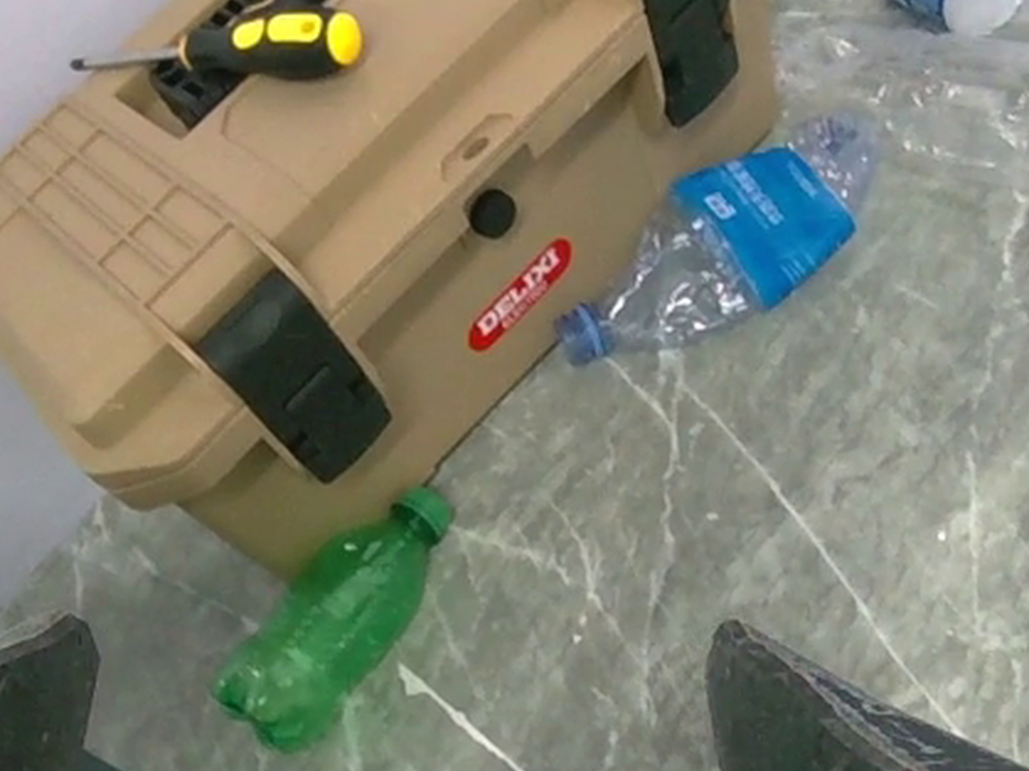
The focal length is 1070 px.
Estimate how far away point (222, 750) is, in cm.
59.1
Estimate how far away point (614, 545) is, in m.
0.558
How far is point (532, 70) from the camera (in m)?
0.477
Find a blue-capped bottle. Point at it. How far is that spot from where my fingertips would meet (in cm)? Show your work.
Where the fingertips would meet: pixel (396, 639), depth ~ 14.9 cm
Blue-capped bottle: pixel (752, 225), depth ~ 58.0 cm
Ahead = object depth - fingertip depth = 58.0 - 14.9 = 43.1 cm
Right of the fingertips ~ 17.6 cm
Down from the fingertips ~ -17.5 cm
Total distance = sqrt(ahead**2 + right**2 + down**2) = sqrt(43.1**2 + 17.6**2 + (-17.5)**2) = 49.7 cm
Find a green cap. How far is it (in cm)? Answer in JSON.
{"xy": [424, 508], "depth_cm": 58.3}
